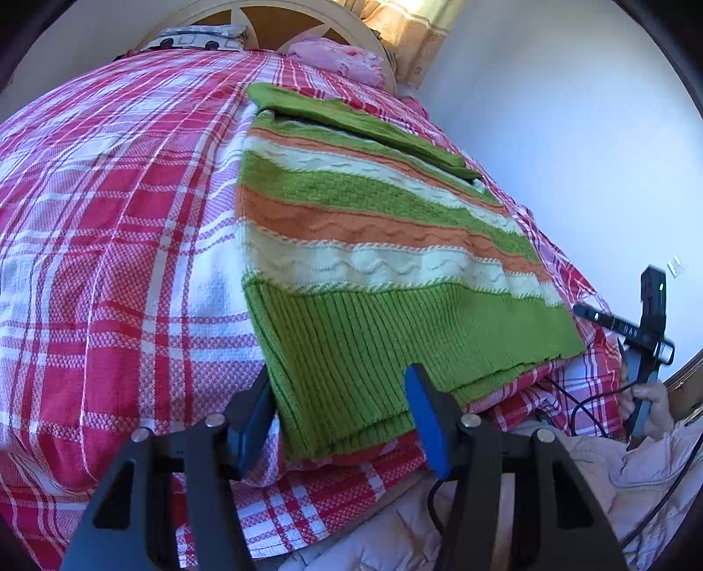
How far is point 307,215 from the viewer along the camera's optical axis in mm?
161

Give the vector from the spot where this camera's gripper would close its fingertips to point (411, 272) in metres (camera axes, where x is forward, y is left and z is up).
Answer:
(0.040, -0.045, 0.053)

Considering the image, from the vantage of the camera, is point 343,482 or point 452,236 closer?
point 343,482

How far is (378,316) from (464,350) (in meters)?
0.065

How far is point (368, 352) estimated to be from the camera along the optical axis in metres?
0.130

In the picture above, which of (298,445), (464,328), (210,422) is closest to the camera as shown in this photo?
(210,422)

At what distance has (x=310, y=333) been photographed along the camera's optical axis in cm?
12.2

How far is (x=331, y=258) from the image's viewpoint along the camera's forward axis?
0.150m

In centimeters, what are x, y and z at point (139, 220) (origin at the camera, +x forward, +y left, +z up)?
(12.1, 12.2, 4.7)

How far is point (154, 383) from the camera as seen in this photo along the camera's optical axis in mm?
85

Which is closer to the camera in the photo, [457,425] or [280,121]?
[457,425]

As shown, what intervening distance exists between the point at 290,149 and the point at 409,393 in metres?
0.203

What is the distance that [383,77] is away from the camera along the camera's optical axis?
43.60 inches

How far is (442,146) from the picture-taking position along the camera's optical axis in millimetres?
613

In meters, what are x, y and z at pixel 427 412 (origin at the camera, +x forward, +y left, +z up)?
(0.084, -0.029, -0.039)

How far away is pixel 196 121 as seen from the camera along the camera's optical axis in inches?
9.11

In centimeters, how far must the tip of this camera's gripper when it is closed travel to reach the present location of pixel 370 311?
3.4

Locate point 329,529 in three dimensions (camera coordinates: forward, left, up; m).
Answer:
(0.085, 0.006, -0.099)

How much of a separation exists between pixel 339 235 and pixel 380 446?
121 millimetres

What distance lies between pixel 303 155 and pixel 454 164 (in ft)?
1.011

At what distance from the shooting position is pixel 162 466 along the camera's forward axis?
57 mm

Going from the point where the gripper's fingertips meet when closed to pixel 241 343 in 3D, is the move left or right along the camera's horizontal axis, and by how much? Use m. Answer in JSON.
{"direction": "left", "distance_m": 0.044}

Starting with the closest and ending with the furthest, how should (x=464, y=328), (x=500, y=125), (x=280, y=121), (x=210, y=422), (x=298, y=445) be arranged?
(x=210, y=422), (x=298, y=445), (x=464, y=328), (x=280, y=121), (x=500, y=125)

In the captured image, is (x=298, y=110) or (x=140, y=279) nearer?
(x=140, y=279)

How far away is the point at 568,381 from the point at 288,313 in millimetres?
304

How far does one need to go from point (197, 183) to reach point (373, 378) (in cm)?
17.0

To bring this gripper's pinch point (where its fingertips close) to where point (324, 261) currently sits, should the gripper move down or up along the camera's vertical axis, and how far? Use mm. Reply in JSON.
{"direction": "up", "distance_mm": 56}
